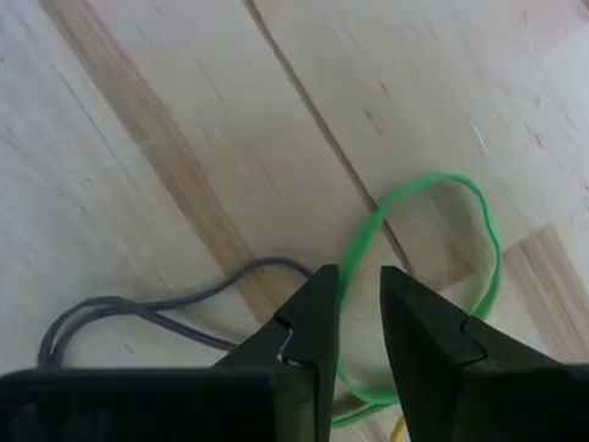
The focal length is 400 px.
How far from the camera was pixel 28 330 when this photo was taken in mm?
119

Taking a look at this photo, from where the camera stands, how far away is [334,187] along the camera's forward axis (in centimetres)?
11.0

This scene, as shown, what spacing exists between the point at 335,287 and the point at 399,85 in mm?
57

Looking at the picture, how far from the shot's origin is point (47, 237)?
0.375ft

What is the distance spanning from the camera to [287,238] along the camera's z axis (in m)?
0.112

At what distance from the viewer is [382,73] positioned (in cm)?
10.5

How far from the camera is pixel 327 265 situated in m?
0.105

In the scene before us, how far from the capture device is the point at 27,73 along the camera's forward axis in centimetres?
10.8

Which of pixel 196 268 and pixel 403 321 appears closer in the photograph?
pixel 403 321

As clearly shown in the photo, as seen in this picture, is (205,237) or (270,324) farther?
(205,237)

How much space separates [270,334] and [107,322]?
7.1 cm

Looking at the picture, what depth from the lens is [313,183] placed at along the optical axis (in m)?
0.110

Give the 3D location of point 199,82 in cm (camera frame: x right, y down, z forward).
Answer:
(-2.5, -3.6, 10.7)

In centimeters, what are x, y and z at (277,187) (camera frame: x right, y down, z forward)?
(-0.4, -0.9, 11.0)

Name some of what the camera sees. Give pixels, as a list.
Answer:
- green band [484,265]

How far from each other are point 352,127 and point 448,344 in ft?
0.209

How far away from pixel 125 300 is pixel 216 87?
64 mm
